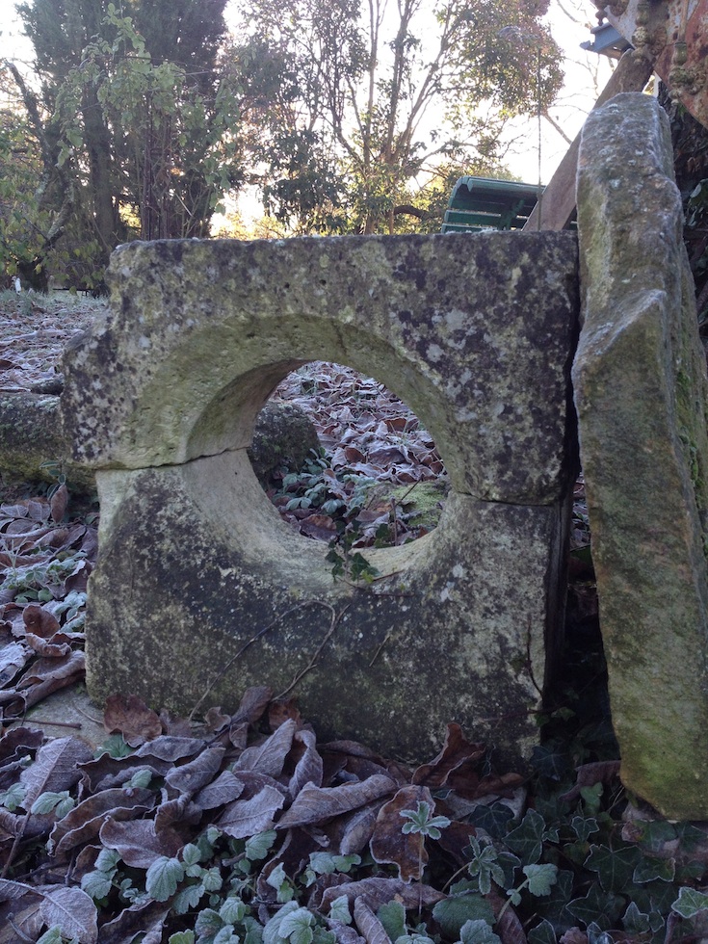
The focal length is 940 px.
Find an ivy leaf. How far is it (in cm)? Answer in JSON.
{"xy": [485, 865], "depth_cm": 83.4}
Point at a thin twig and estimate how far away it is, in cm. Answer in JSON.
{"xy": [250, 643], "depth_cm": 99.5}
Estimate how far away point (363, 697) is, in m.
0.965
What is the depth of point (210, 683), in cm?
100.9
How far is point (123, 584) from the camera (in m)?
1.025
